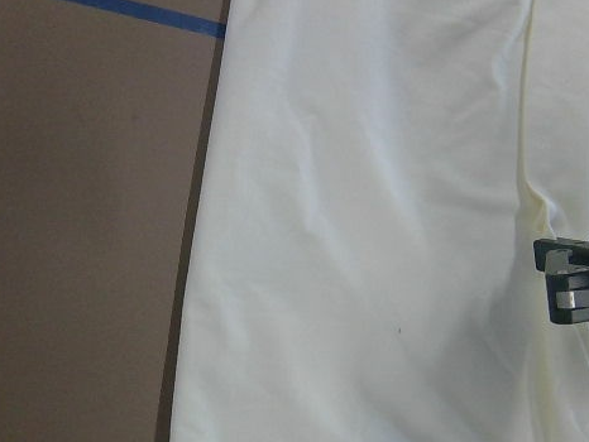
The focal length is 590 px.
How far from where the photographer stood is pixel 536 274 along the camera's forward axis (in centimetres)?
40.7

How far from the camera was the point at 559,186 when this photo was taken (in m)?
0.419

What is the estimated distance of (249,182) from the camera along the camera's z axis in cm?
36.5

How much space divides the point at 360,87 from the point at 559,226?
0.168m

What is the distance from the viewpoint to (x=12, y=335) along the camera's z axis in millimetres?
323

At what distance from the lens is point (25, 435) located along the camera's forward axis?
1.044 feet

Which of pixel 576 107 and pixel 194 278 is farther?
pixel 576 107

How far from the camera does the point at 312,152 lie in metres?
0.378

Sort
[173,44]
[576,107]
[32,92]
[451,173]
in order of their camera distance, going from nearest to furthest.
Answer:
1. [32,92]
2. [173,44]
3. [451,173]
4. [576,107]

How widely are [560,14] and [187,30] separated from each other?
0.271m

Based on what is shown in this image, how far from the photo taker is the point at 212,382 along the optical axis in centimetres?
34.4

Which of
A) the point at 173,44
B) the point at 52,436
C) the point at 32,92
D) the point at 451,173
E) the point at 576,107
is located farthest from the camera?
the point at 576,107

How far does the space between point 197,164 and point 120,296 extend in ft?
0.303

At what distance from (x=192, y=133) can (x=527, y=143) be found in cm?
23.1

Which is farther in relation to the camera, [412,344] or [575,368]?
[575,368]

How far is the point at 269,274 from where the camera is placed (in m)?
0.360

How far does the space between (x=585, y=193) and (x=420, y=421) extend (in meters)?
0.198

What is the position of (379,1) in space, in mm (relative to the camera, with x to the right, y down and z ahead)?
(57, -147, 406)

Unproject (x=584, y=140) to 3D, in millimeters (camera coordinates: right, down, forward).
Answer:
(204, -56, 427)

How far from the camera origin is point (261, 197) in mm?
365

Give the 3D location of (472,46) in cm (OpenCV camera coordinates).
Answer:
(12.2, -12.1, 41.9)

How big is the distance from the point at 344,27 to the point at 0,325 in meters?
0.281

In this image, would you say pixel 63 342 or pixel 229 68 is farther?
pixel 229 68
